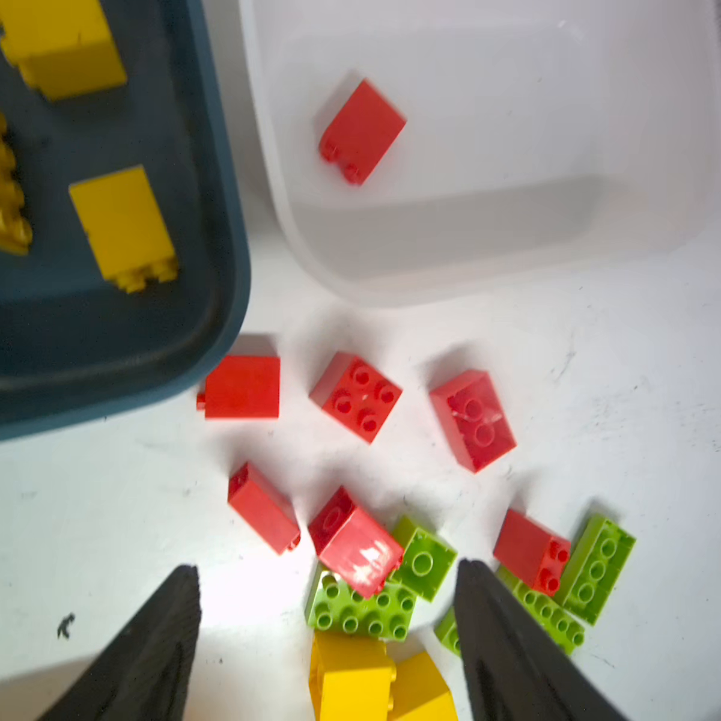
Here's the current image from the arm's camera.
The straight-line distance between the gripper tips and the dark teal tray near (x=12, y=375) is 7.6 inches.
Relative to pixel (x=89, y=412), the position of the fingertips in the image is lower.
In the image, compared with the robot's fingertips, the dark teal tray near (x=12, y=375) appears higher.
